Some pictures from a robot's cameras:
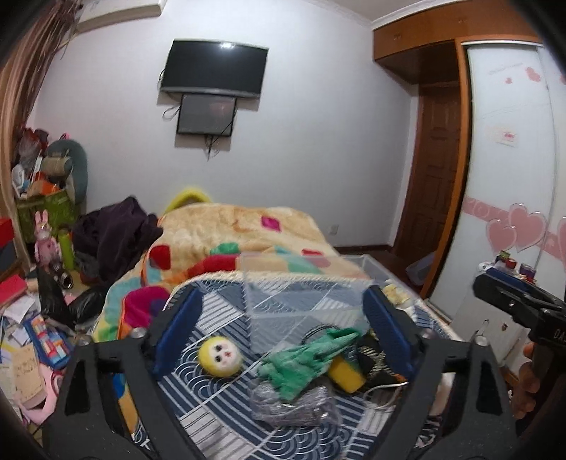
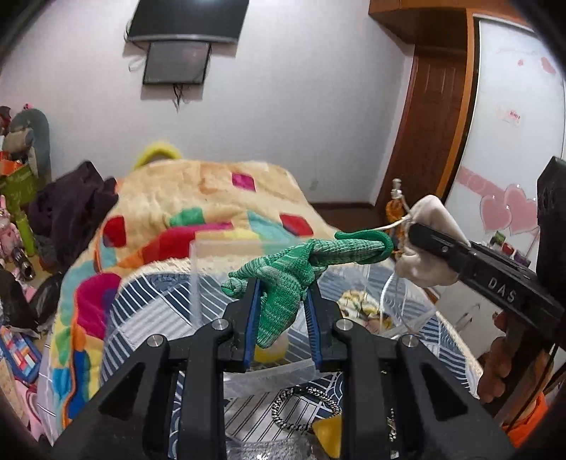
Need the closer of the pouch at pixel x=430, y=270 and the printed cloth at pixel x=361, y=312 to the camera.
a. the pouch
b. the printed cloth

a.

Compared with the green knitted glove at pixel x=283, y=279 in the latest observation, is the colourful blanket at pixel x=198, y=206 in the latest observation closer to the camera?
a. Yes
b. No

b.

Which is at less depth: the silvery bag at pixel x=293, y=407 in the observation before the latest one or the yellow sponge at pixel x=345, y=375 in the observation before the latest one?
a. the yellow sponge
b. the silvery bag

b.

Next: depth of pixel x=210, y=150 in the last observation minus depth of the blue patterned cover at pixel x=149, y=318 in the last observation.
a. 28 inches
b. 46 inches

b.

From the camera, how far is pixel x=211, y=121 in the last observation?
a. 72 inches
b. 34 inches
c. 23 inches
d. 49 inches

d.

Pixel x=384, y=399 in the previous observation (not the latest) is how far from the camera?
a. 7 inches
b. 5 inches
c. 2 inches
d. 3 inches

a.

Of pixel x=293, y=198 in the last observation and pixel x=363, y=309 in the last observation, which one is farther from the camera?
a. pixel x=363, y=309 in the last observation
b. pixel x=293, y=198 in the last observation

b.

